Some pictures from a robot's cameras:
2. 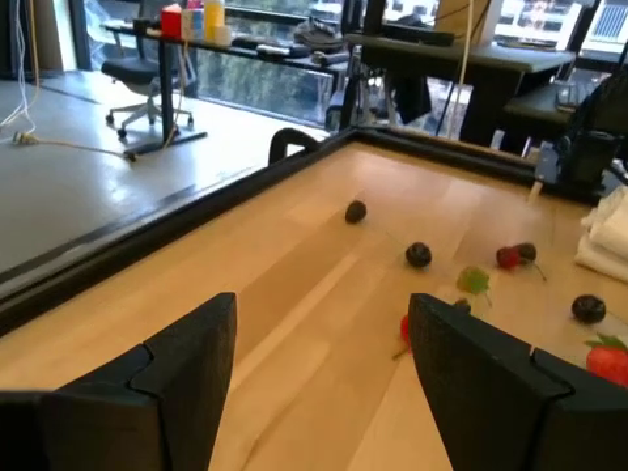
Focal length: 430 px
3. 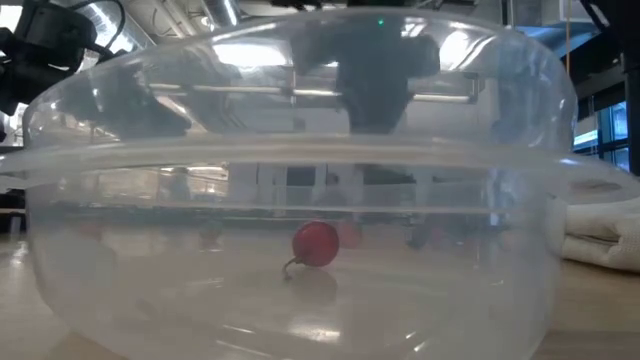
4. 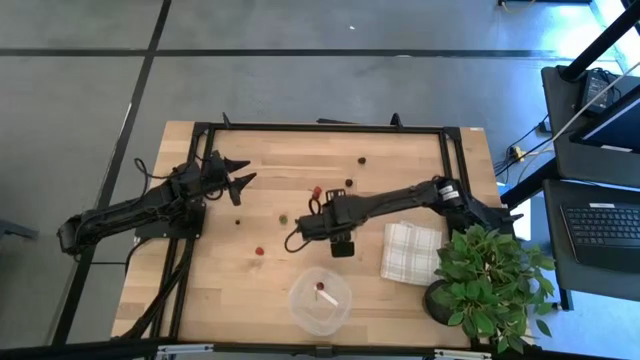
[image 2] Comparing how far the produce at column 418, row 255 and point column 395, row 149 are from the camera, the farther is point column 395, row 149.
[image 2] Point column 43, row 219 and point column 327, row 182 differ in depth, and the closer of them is point column 327, row 182.
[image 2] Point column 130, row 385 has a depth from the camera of 6.0 centimetres.
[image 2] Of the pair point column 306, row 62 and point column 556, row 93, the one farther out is point column 306, row 62.
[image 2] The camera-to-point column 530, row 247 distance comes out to 45.7 centimetres.
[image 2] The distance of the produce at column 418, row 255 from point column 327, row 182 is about 20.6 centimetres.
